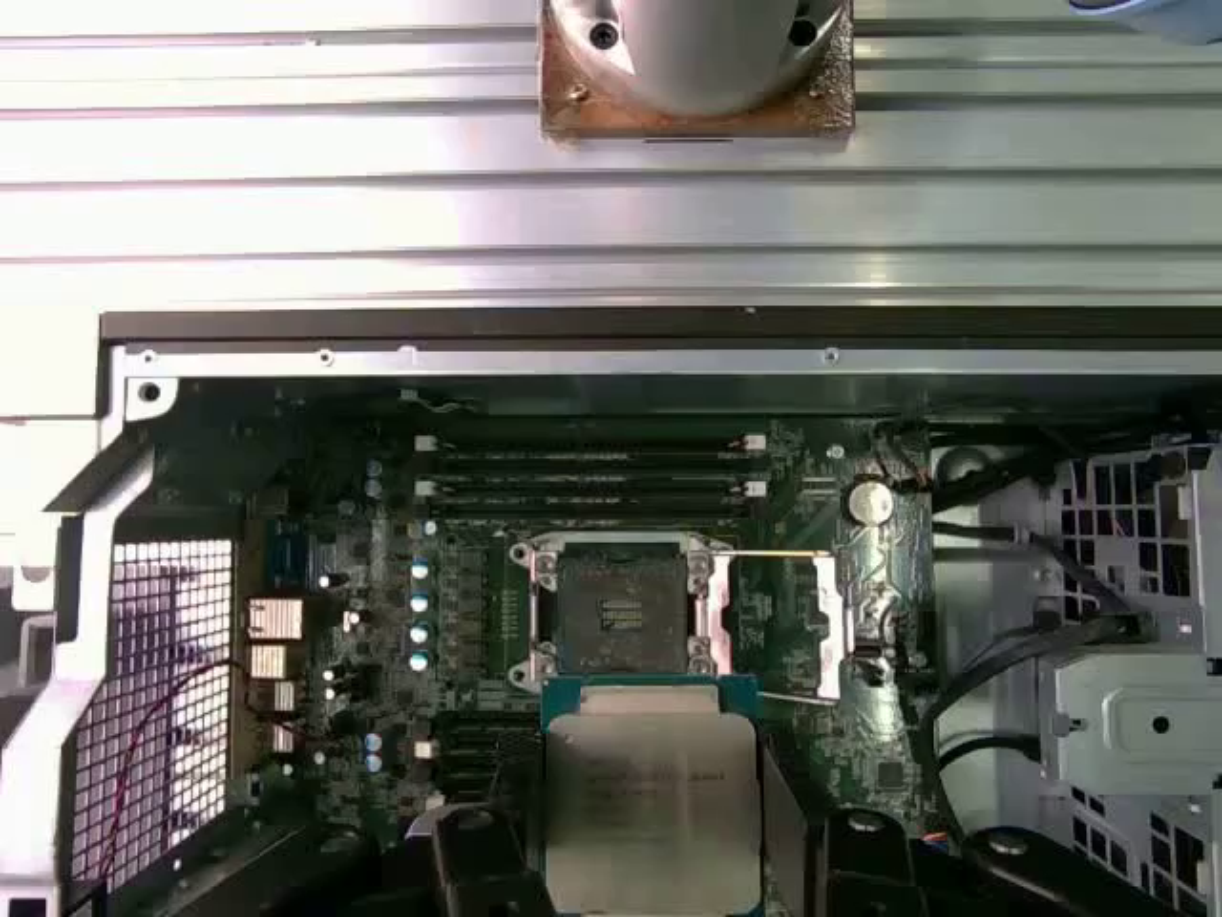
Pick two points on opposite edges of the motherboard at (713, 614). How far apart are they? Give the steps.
Actual size ≈ 27.7 cm
Edge pixels: (326, 622), (931, 611)
Size in pixels = √((931 - 326)² + (622 - 611)²) = 605 px
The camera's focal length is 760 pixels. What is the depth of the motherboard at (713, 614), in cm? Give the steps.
Distance = focal length · actual size / size in pixels = 760 · 27.7 / 605 = 34.8 cm
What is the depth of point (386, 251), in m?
0.384
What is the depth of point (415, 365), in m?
0.206
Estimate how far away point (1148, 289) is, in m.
0.369
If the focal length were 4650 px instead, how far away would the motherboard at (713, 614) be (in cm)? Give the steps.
Distance = focal length · actual size / size in pixels = 4650 · 27.7 / 605 = 212.9 cm
